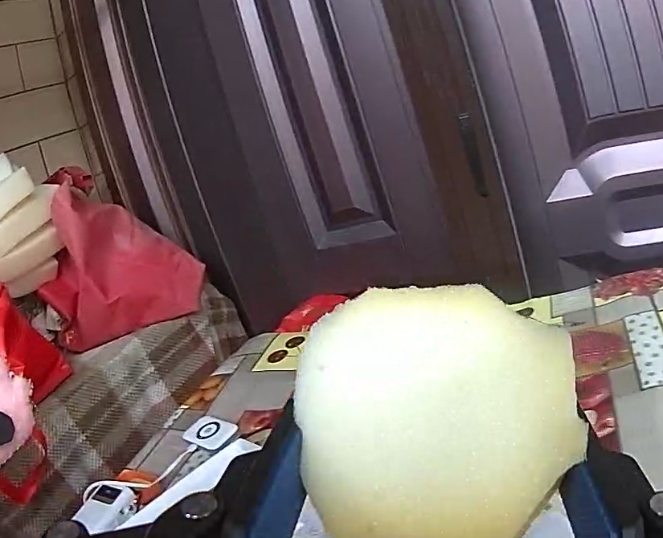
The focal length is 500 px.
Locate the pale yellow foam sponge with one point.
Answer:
[435,420]

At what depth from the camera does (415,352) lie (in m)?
0.103

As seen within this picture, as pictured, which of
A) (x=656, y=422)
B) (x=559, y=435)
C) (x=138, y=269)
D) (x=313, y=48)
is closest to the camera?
(x=559, y=435)

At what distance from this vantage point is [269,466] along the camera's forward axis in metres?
0.091

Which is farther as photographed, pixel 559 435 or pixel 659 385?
pixel 659 385

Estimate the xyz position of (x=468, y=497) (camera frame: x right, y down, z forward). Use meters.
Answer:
(0.026, 0.046, 0.088)

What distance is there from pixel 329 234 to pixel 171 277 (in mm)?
394

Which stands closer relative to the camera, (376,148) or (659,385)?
(659,385)

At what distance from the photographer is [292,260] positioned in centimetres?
124.1

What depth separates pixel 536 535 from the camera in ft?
1.073

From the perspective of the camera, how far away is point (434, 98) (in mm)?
795

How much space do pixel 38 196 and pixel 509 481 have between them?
0.956 metres

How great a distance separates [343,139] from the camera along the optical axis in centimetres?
104.8

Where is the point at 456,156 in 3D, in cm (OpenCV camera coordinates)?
(21.1, -19.5, 81.9)

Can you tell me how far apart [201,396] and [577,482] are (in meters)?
0.845

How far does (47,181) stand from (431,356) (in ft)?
3.819

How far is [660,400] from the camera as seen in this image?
0.426 metres

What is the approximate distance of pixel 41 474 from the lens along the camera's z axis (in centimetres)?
66.9
